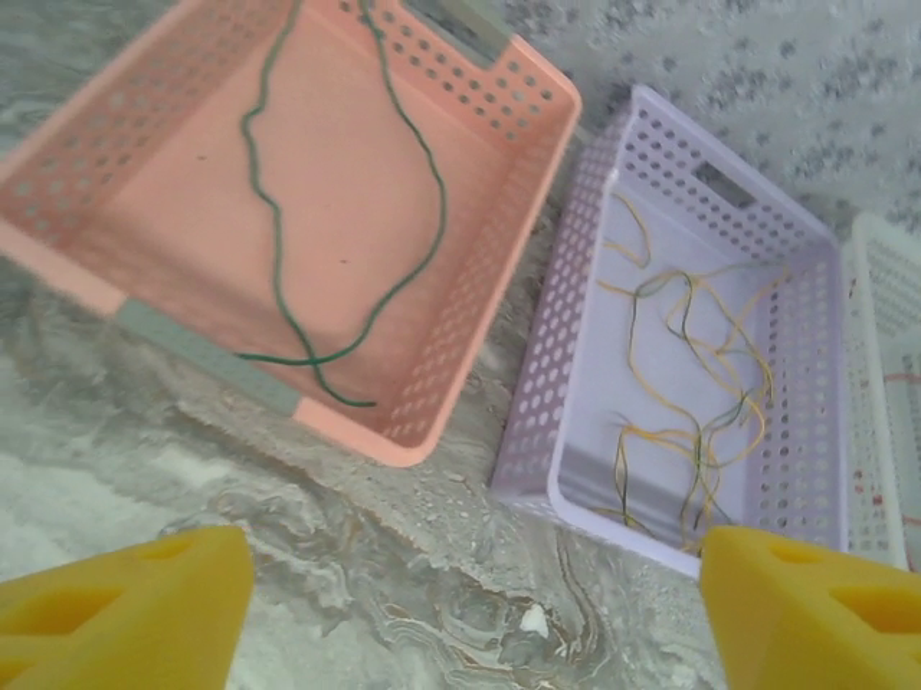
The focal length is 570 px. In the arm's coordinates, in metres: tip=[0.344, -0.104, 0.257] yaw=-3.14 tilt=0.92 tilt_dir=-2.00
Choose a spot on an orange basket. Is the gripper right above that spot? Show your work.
Orange basket: pixel (133, 212)
Spot straight below the gripper: (250, 558)
Error right in the image ≈ -0.087 m
Error up in the image ≈ 0.179 m
Image right, in the arm's axes = (cos(yaw), sin(yaw)) = (cos(-3.14), sin(-3.14)) = (-1.000, -0.002)
Image up, in the arm's axes = (-sin(yaw), cos(yaw)) = (0.002, -1.000)
Move = error right * image right + error up * image up = -0.087 * (-1.000, -0.002) + 0.179 * (0.002, -1.000) = (0.087, -0.179) m
Goal = tip + move = (0.344, -0.104) + (0.087, -0.179) = (0.431, -0.283) m
Length of the move = sqrt(0.087^2 + (-0.179)^2) = 0.199 m
Lined up (within 0.02 m)? 0.199 >= 0.02, so no
